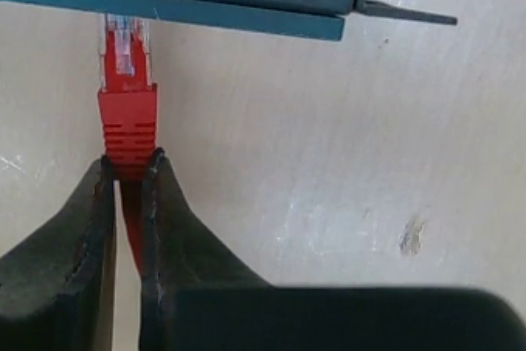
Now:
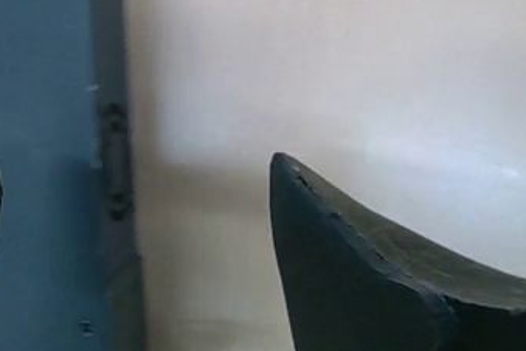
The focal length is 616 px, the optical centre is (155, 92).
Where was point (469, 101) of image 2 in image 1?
out of view
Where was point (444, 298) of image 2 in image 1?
on the gripper
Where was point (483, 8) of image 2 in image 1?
out of view
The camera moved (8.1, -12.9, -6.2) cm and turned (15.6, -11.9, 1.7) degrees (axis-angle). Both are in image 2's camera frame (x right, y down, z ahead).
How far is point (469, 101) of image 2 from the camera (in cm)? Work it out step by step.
Match in image 1: out of view, so can't triangulate
Estimated depth ≈ 19.7 cm
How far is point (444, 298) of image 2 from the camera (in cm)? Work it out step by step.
Match in image 1: it moves with the camera, so can't triangulate
Estimated depth ≈ 6.5 cm
